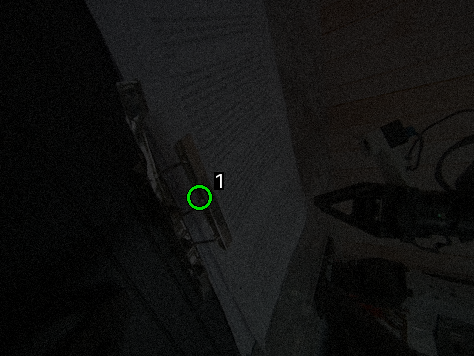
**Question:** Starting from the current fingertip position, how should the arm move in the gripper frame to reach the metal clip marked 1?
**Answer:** Left 14 millimetres; up 31 millimetres; forward 34 millimetres.

